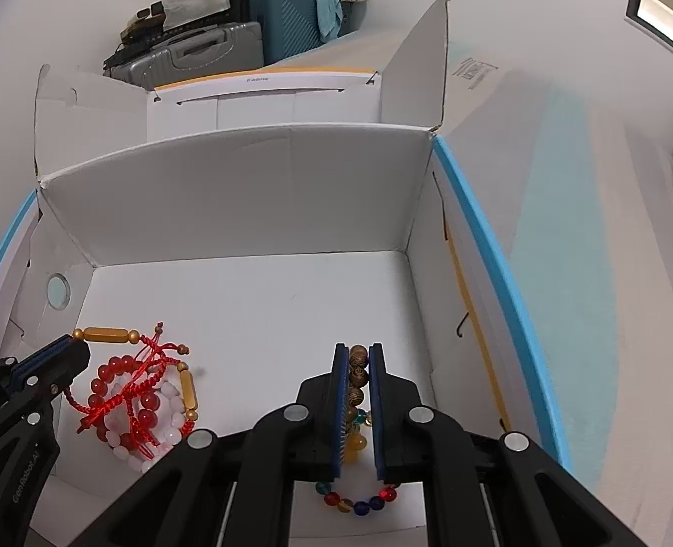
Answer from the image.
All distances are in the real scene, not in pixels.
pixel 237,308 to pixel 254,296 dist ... 1.7cm
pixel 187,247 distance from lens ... 25.2cm
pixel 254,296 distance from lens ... 24.3cm
